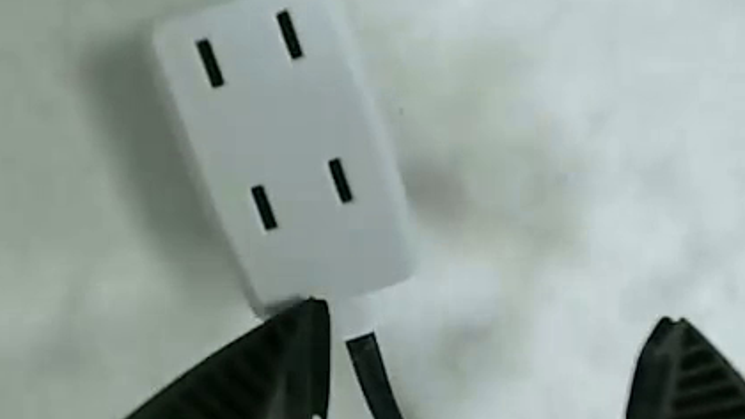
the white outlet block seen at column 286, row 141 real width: 1.1 in
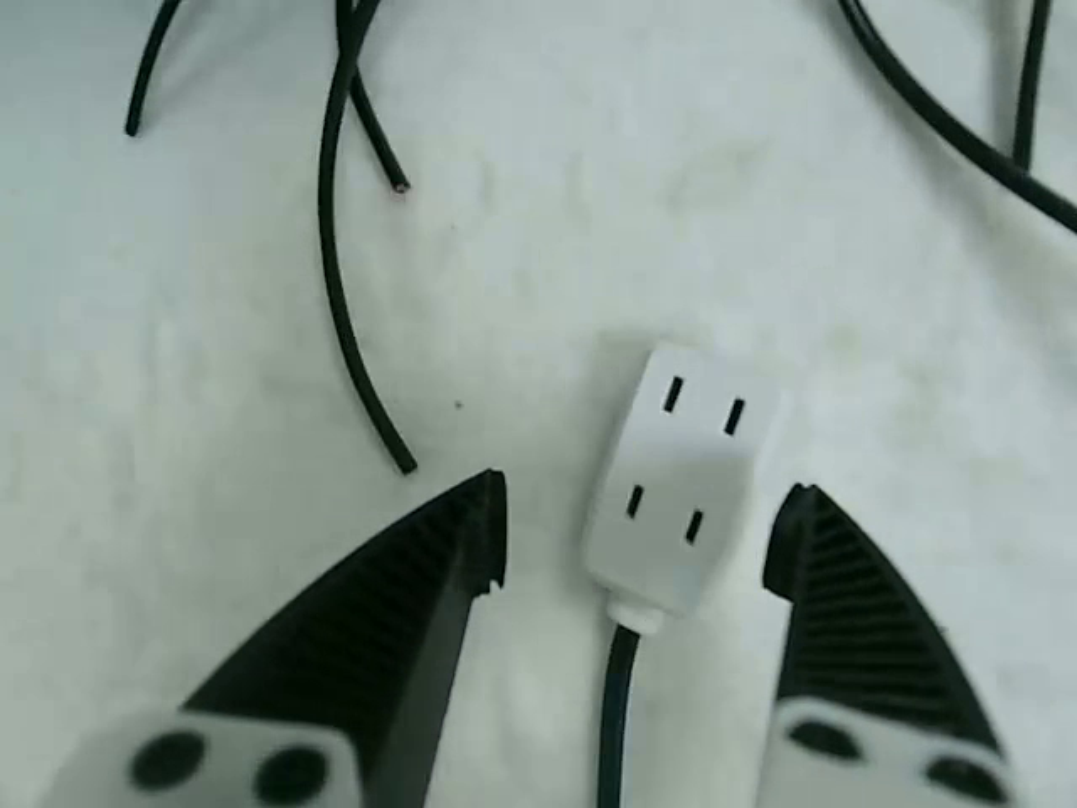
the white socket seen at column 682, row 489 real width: 1.0 in
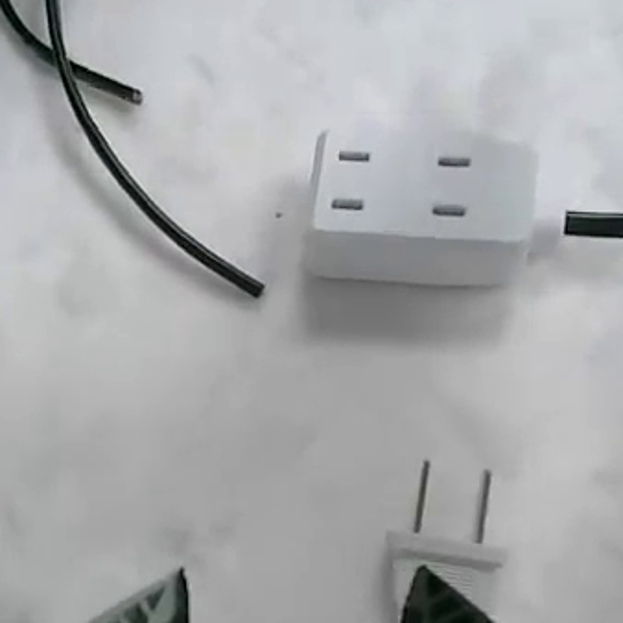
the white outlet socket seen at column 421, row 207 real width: 1.2 in
